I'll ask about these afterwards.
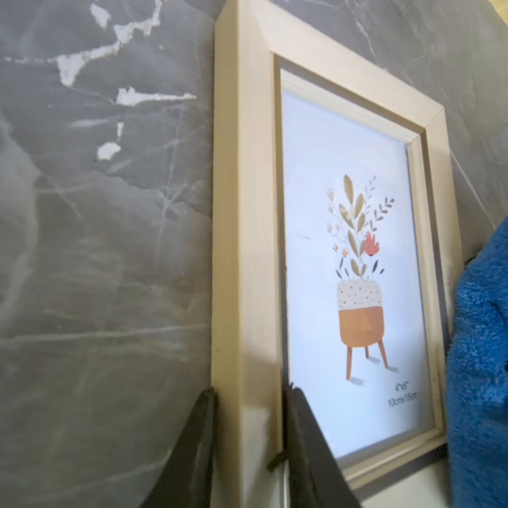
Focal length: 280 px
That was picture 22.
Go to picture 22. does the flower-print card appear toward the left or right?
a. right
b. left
a.
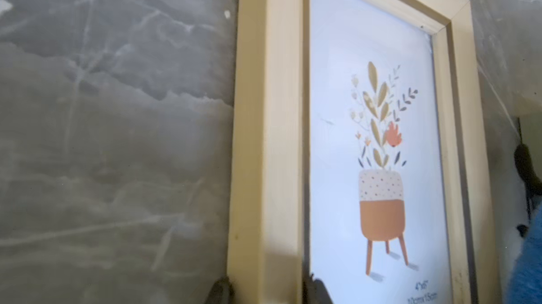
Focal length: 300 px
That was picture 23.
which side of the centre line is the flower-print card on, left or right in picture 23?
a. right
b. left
a.
